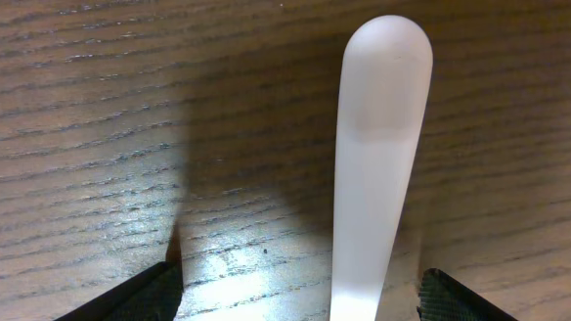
L/R offset to the white plastic utensil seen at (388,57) from the tips? Answer: 0.9in right
How much reach is still needed along the approach axis to get level with the white plastic utensil? Answer: around 0.4in
Given the wrist camera frame, should the end effector be moved up or down to point directly at the white plastic utensil? Answer: up
